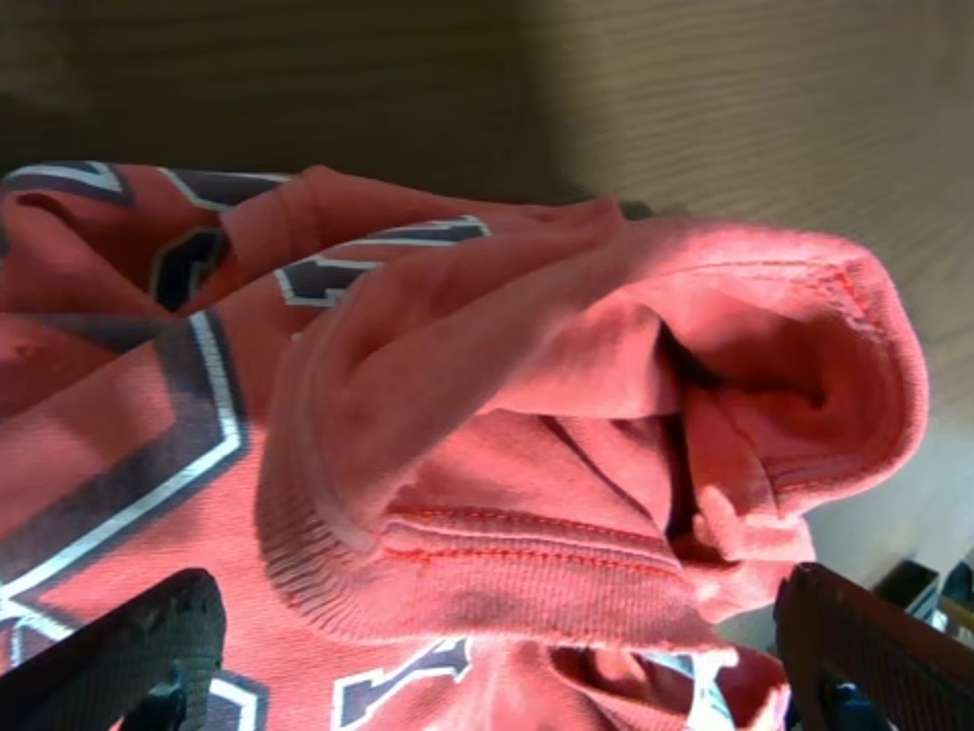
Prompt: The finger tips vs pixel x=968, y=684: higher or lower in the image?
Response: Higher.

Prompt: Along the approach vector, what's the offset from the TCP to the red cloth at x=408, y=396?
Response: Approx. 1.1 cm.

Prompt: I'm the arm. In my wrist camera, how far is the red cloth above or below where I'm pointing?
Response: Up by 2.7 cm.

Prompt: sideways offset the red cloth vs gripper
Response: Left by 1.2 cm.

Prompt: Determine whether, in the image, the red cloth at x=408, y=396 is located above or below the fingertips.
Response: Above.

